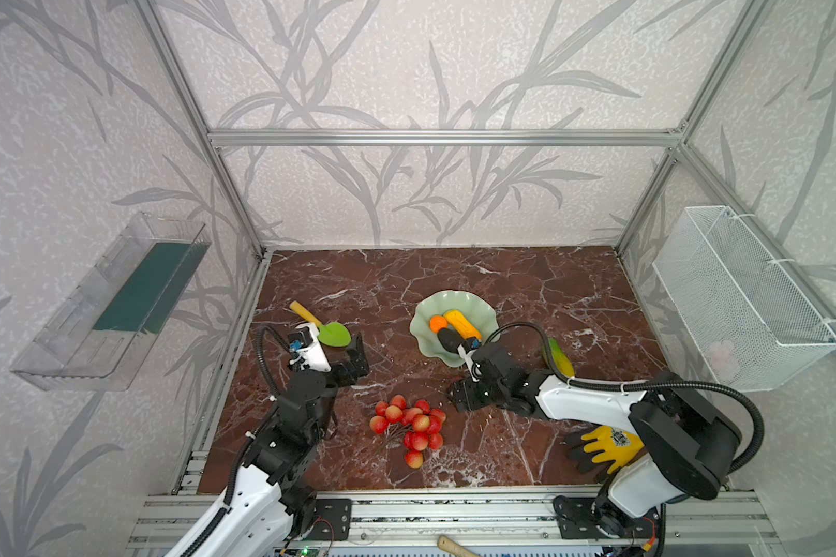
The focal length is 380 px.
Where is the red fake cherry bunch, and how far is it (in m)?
(418, 428), 0.783 m
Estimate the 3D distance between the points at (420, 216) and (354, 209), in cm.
20.6
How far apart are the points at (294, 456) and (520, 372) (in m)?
0.41
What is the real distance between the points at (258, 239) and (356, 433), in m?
0.71
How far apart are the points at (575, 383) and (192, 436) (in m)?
0.88
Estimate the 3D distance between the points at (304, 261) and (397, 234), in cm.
30.6
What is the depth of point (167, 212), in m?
0.85
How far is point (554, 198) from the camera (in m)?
1.15
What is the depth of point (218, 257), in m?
1.05
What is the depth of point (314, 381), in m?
0.58
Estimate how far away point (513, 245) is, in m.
1.28
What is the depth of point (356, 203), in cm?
114.8
